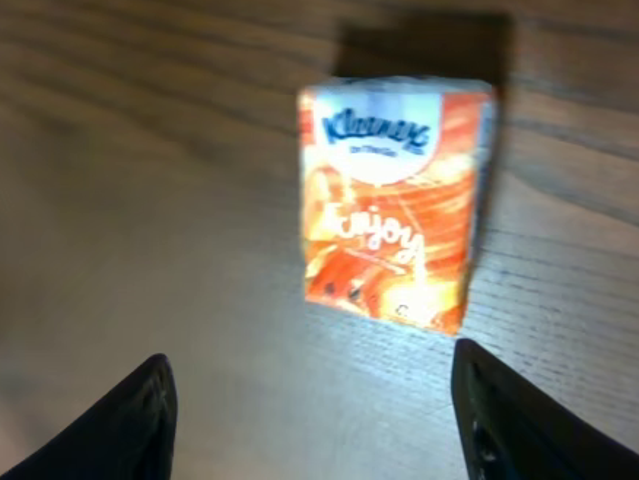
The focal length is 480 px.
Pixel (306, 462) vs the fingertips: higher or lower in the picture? Pixel (306, 462) is lower in the picture.
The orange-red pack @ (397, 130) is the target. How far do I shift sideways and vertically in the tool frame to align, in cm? The gripper should go 2.6 cm right and 3.9 cm up.
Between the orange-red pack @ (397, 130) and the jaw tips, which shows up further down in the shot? In the shot, the jaw tips appear further down.
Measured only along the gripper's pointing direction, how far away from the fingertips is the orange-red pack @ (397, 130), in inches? Approx. 2.1 in.
